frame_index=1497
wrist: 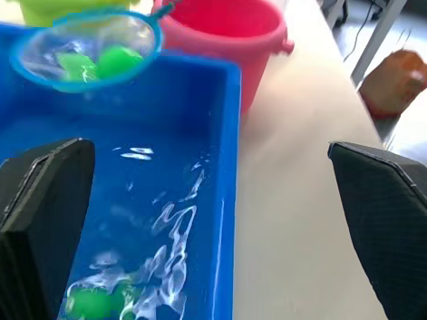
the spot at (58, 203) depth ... 68 millimeters
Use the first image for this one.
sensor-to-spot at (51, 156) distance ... 71 millimeters
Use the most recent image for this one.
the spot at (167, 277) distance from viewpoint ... 183 millimeters
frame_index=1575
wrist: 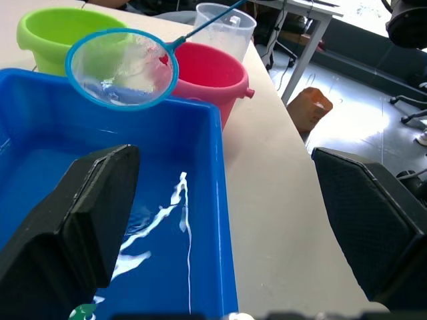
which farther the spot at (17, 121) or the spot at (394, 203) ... The spot at (17, 121)
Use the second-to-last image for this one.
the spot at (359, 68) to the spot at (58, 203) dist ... 1408 millimeters
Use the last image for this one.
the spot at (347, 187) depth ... 76 millimeters
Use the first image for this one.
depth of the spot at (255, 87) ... 299 millimeters
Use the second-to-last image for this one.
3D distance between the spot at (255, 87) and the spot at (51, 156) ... 245 millimeters
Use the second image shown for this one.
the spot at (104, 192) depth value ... 65 millimeters
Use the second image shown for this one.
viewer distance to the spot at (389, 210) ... 61 millimeters
